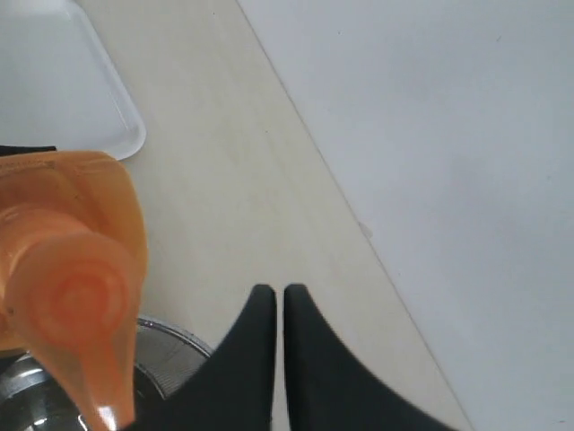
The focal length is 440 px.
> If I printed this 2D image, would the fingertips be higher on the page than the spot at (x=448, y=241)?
No.
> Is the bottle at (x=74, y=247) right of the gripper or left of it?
Left.
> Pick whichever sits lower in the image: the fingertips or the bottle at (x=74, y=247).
The fingertips.
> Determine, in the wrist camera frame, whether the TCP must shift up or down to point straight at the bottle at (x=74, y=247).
Up.
